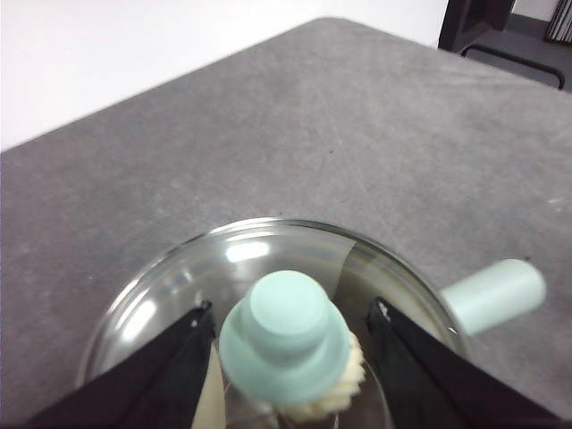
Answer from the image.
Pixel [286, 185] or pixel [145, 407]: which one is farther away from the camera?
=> pixel [286, 185]
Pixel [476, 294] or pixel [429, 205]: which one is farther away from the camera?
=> pixel [429, 205]
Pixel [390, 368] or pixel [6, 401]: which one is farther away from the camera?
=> pixel [6, 401]
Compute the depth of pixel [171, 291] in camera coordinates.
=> 19.3 centimetres
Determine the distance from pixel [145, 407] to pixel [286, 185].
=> 39.2 centimetres
